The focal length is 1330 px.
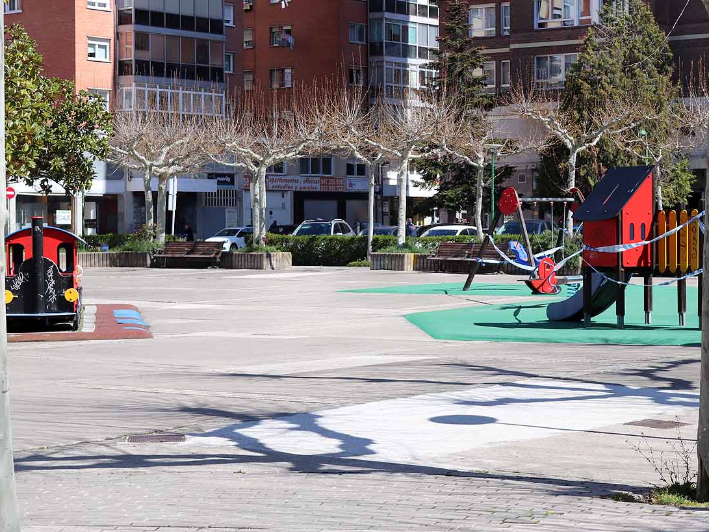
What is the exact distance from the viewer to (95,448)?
10.4m

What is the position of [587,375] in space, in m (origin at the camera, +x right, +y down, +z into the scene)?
(2.63, 1.24, 14.91)

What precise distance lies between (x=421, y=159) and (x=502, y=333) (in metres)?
46.7

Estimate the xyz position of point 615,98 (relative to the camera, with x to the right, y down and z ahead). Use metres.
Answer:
(10.67, -6.85, 53.77)

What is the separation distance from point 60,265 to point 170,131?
3556cm

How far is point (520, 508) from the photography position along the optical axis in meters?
7.78

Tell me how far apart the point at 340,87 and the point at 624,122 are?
31.2 metres

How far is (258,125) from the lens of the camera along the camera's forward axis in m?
64.0

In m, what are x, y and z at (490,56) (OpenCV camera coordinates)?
(7.56, -11.61, 72.98)

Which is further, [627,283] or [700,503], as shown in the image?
[627,283]

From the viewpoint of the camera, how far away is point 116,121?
57.5 meters

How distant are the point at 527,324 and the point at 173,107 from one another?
1934 inches

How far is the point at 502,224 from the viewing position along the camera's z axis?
57.1 metres

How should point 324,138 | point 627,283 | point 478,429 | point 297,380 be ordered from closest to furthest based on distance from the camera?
point 478,429
point 297,380
point 627,283
point 324,138

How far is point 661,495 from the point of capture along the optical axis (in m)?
7.92

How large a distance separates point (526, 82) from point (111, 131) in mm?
36618

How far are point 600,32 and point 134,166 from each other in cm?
2167

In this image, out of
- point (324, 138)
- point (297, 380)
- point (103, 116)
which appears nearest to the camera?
point (297, 380)

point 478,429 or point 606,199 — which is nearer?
point 478,429

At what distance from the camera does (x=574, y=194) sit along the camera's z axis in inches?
1123

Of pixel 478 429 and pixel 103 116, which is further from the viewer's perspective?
pixel 103 116

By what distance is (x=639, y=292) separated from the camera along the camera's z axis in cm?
3227

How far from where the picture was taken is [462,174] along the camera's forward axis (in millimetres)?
67809
